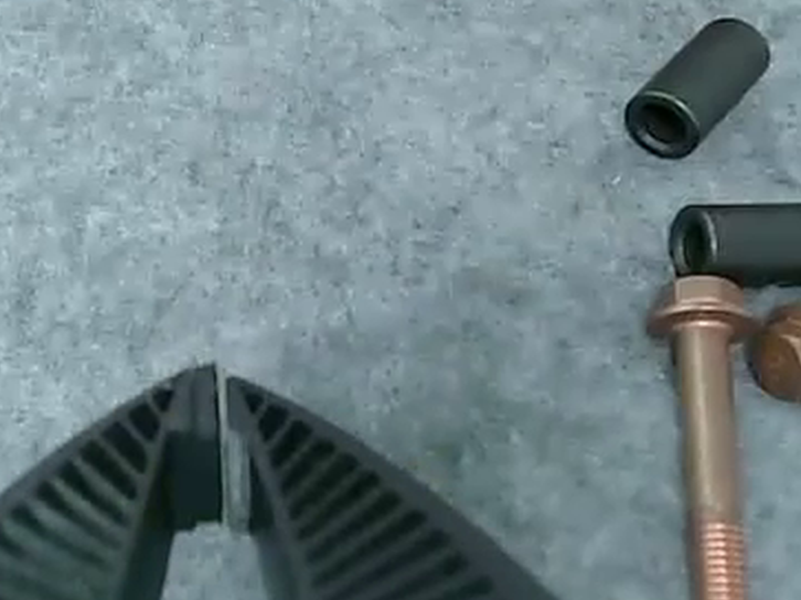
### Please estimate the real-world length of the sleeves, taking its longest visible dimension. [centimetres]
4 centimeters

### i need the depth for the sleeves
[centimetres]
22 centimeters

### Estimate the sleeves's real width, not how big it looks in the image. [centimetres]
2 centimeters

